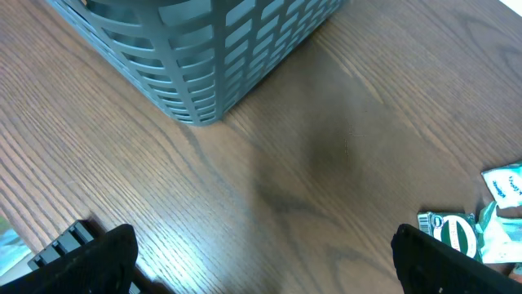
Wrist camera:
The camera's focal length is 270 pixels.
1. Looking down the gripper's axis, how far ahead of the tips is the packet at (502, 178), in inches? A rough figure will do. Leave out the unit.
10
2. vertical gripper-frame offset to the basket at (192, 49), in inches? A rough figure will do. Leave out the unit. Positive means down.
-2
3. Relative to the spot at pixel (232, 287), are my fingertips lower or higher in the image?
Higher
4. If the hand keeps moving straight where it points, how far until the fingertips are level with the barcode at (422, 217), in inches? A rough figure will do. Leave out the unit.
8
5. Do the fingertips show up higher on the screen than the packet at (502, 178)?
No
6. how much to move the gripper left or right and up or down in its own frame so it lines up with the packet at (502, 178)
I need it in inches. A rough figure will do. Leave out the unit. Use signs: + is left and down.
-13, 5
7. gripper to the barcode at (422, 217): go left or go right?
right
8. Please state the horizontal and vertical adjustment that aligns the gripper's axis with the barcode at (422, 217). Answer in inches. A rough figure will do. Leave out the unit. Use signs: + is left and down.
-8, 6
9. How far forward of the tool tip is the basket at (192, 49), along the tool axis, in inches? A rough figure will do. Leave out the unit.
4
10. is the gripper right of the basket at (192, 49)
Yes
